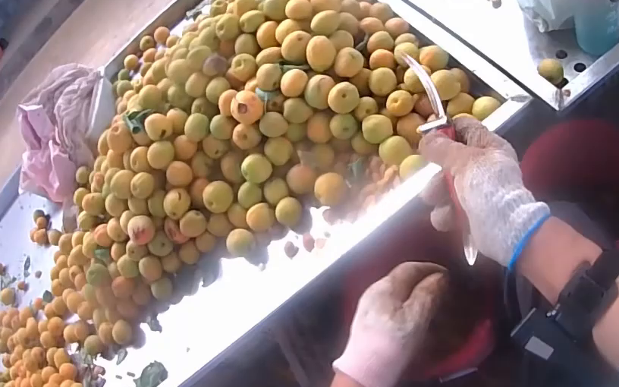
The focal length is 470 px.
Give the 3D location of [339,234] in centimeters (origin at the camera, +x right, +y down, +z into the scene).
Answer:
(4.1, 5.7, 66.6)

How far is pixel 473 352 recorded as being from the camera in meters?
0.800

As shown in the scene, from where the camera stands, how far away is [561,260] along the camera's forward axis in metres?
0.306

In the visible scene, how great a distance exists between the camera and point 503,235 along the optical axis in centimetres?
33.6

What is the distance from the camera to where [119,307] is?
79.4 centimetres

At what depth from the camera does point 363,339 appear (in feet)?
1.201

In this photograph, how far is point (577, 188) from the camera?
781 mm

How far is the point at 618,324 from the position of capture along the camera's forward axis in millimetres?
272

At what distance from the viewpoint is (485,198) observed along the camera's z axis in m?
0.339

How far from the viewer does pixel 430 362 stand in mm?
776
